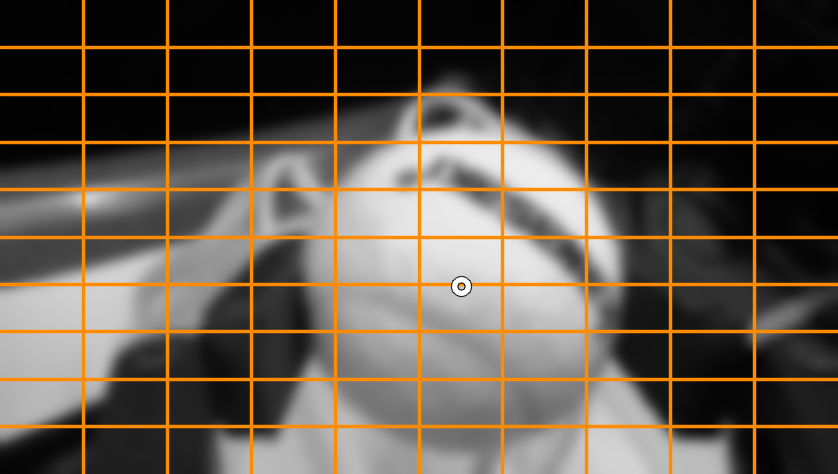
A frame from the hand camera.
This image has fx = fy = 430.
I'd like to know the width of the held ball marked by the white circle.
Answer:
roughly 6.1 centimetres
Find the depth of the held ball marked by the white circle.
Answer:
6.9 centimetres.
